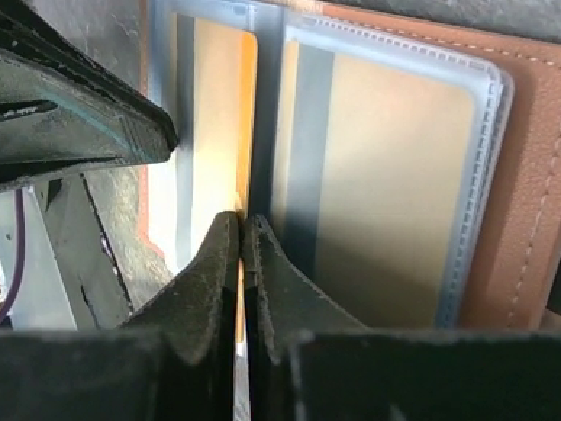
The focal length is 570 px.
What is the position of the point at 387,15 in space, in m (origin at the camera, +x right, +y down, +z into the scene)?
(0.020, -0.037, 0.106)

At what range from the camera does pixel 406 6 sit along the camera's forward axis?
0.344 feet

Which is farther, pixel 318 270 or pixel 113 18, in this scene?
pixel 113 18

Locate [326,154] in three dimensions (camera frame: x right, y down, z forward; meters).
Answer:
(0.010, -0.012, 0.124)

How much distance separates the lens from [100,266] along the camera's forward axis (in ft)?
1.059

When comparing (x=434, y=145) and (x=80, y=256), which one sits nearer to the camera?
(x=434, y=145)

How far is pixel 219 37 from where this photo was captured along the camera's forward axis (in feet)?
0.496

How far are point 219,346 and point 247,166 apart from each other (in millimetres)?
85

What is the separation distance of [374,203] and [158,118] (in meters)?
0.082

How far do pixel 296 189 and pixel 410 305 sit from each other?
0.039 meters

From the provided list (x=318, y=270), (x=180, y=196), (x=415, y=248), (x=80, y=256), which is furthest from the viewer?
(x=80, y=256)

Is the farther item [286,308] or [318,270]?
[318,270]

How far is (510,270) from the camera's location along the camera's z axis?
9.6 cm

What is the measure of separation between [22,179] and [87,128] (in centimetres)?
3.0

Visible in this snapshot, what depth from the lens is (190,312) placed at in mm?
85

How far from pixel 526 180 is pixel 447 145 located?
1.4 cm

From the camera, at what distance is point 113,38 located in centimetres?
24.0

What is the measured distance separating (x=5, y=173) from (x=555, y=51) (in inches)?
6.30

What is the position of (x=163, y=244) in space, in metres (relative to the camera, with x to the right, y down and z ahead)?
(-0.043, 0.012, 0.208)

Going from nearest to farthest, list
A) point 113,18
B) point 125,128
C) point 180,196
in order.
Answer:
point 125,128 < point 180,196 < point 113,18

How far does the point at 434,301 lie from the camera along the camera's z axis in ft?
0.354

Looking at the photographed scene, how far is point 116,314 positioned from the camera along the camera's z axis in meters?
0.315

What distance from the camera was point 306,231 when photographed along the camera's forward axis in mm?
136
